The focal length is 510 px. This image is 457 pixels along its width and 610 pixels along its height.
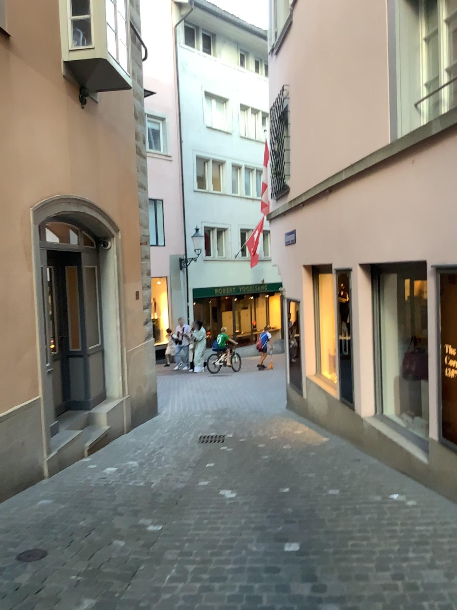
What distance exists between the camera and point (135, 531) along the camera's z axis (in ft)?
11.7

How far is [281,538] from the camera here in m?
3.36

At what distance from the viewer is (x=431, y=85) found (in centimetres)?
430

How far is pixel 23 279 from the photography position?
15.1 feet

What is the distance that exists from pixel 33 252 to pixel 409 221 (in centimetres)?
342

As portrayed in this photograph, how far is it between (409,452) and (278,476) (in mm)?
1252

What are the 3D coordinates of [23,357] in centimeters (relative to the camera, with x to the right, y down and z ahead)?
(-186, 54, 463)

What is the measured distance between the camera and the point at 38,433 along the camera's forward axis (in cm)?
472

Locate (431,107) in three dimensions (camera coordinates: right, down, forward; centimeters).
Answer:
(171, -161, 427)

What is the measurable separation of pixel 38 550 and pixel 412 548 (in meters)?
2.35

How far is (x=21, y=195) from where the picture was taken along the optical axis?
15.5 ft

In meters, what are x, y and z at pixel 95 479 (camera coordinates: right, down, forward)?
(-1.26, 1.72, 4.84)

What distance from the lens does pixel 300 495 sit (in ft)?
13.7

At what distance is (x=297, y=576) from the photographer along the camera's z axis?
2.83 meters

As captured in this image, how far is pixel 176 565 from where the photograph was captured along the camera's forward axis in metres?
3.03

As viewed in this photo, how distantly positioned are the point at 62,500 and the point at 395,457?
3073mm

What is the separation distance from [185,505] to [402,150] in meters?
3.47
